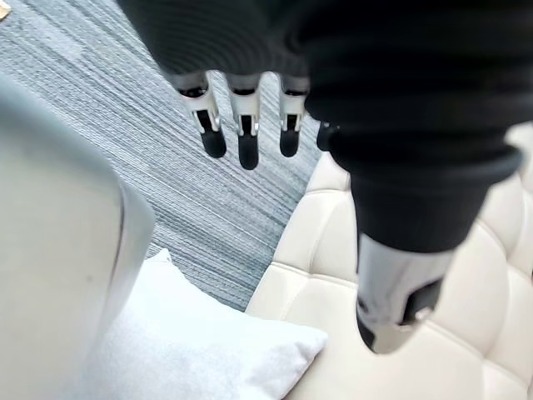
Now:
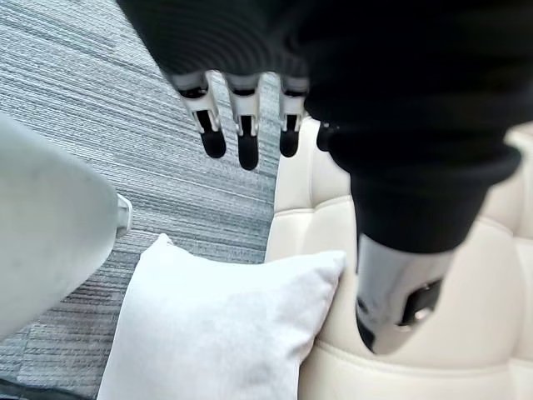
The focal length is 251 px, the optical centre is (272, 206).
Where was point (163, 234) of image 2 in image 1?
[165, 249]
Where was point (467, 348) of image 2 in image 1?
out of view
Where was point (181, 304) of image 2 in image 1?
[164, 331]
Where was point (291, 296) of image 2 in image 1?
[268, 361]
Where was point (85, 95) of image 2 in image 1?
[144, 108]
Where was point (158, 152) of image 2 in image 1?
[188, 174]
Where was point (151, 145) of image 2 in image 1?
[184, 166]
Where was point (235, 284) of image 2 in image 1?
[220, 330]
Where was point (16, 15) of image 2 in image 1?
[108, 22]
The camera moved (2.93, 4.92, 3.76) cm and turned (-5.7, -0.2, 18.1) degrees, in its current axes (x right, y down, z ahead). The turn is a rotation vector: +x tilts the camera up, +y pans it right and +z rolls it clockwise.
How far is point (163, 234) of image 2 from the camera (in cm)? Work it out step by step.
Match in image 1: (165, 249)
Lens distortion: small
With the camera's turn undone = (165, 249) rotated by (5.7, 0.2, -18.1) degrees = (182, 254)
Parallax in y = 254 - 234 = 20 px
Pixels from centre = 254 - 206 = 48 px
Depth = (focal length * move down - pixels from centre * move ahead) / parallax = (251 * 4.92 - 48 * 3.76) / 20 = (1234.92 - 180.48) / 20 = 1054.44 / 20 = 52.7 cm
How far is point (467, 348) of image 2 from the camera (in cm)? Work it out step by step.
Match in image 1: out of view, so can't triangulate
Depth by eye: about 30.8 cm
